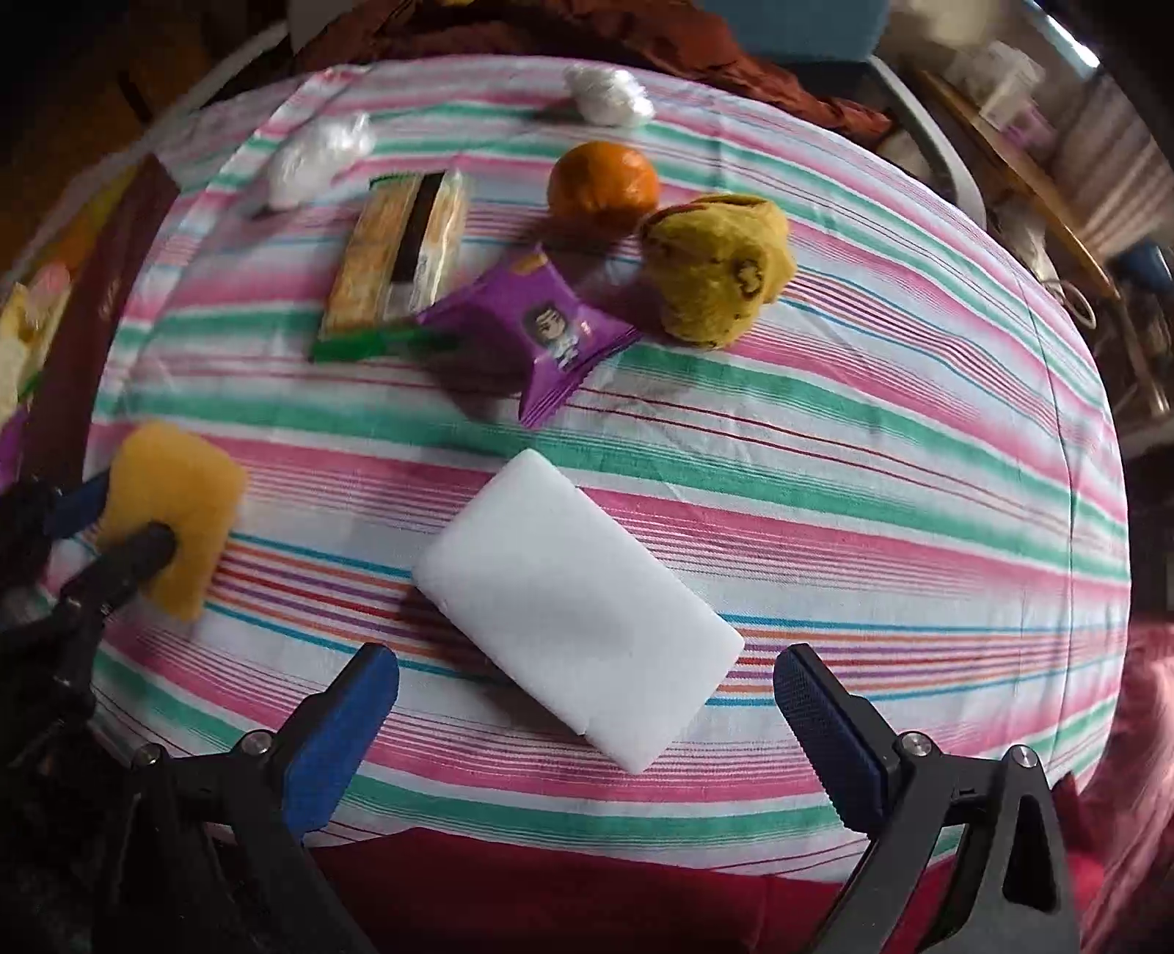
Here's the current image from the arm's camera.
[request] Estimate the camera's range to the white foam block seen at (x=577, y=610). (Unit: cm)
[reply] approximately 12.5 centimeters
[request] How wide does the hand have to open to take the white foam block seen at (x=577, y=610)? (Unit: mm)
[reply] approximately 54 millimeters
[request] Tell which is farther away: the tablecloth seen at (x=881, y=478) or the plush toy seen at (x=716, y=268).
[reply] the tablecloth
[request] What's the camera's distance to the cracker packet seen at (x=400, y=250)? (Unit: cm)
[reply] approximately 14.7 centimeters
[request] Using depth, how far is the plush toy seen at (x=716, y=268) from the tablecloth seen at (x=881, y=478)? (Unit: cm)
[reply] approximately 11.7 centimeters
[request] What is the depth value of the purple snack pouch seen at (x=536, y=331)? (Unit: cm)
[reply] approximately 13.4 centimeters
